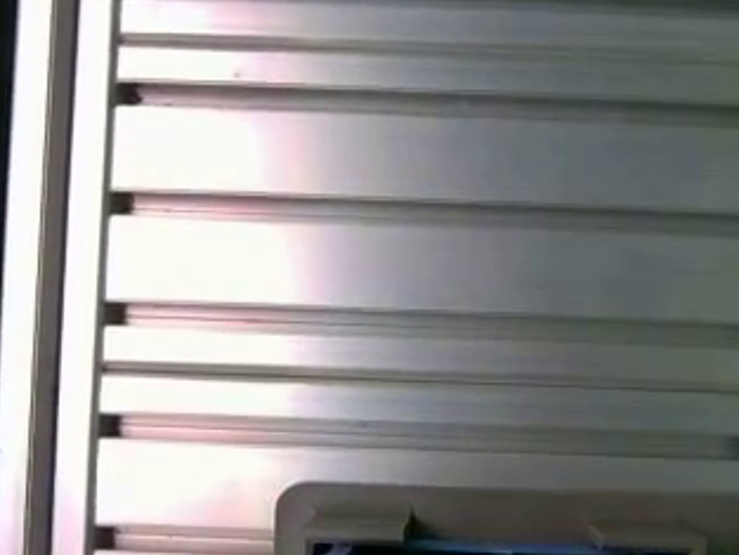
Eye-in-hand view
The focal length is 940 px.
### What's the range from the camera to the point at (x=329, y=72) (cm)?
34.7 centimeters

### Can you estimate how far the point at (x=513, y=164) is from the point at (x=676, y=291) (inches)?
2.9 inches

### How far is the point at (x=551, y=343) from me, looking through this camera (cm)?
32.7 centimeters

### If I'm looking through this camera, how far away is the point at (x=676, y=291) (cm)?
32.4 centimeters

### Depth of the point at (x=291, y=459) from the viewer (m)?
0.331 meters

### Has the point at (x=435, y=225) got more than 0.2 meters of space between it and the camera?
yes

